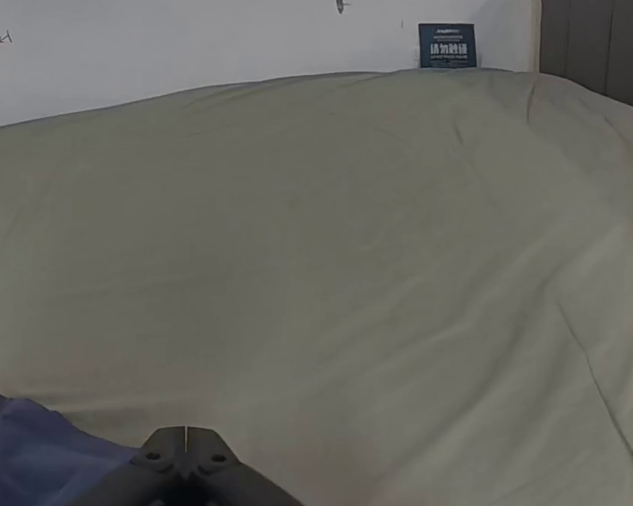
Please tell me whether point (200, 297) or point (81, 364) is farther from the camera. Point (200, 297) is the farther one.
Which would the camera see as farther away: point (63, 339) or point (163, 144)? Point (163, 144) is the farther one.
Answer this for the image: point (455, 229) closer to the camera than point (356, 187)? Yes.
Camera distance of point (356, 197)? That's 51.8 centimeters.
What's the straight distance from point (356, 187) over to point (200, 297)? My estimate is 25.3 centimeters.
